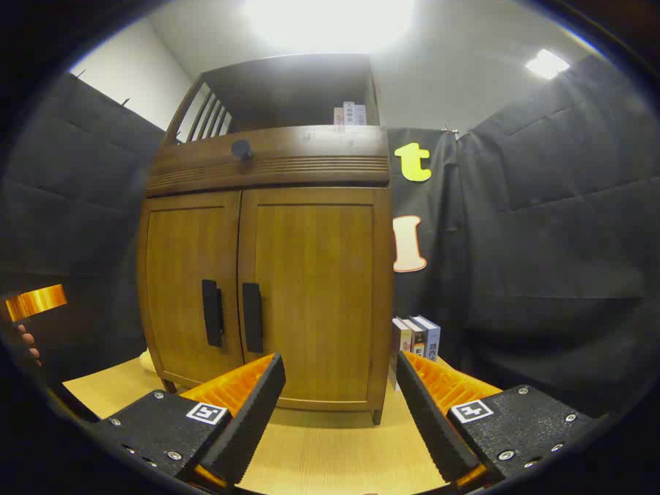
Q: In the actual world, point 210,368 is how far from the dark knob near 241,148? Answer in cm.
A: approximately 51.8 centimeters
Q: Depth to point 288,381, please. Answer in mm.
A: approximately 391 millimeters
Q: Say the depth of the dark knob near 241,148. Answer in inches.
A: approximately 15.6 inches
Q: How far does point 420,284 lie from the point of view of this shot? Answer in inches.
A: approximately 42.8 inches
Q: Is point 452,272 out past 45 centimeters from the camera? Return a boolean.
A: true
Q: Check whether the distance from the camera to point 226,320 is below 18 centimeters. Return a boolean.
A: false
